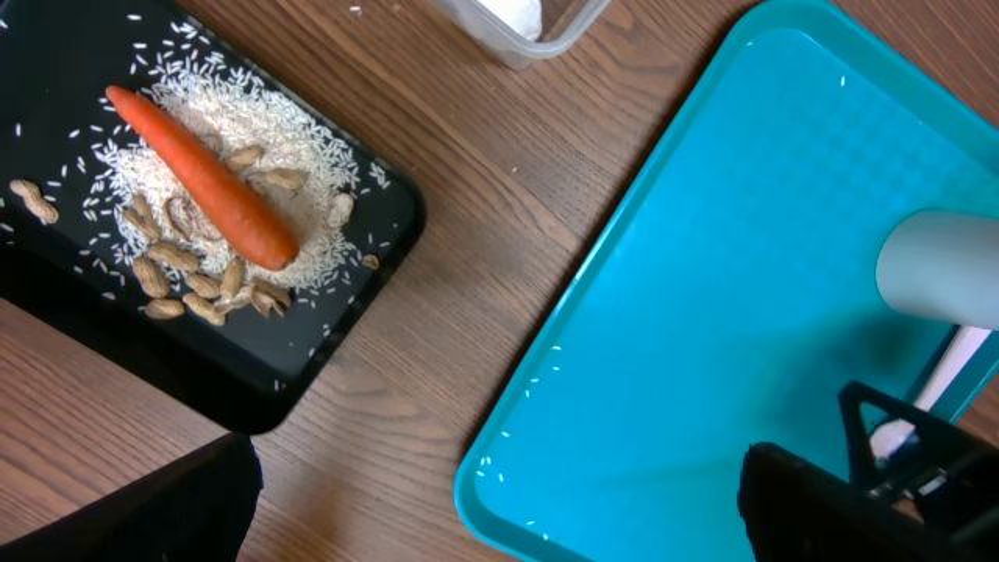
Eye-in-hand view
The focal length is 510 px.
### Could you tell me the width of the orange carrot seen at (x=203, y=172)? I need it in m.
It's about 0.025 m across.

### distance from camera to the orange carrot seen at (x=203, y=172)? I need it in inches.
That's 10.9 in.

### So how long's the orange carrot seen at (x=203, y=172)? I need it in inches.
5.3 in, roughly.

